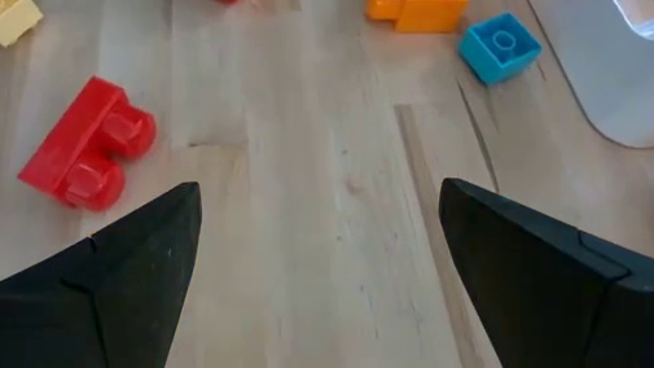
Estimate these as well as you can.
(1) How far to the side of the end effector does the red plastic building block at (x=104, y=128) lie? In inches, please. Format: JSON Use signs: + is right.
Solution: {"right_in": -4.2}
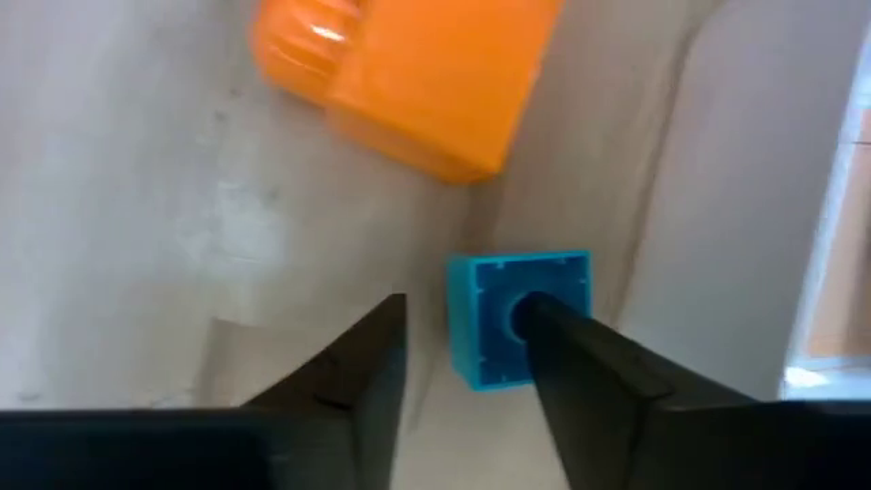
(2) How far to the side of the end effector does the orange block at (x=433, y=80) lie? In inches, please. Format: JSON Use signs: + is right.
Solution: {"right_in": -0.4}
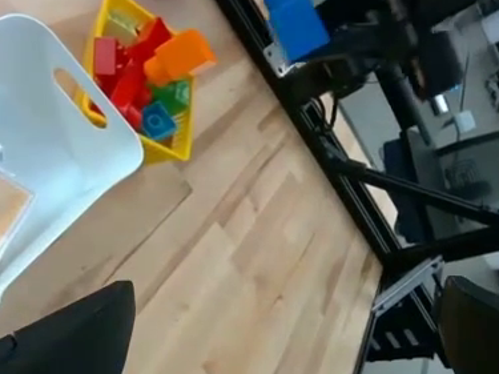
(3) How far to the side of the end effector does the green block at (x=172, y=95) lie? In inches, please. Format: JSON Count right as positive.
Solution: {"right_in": -3.3}
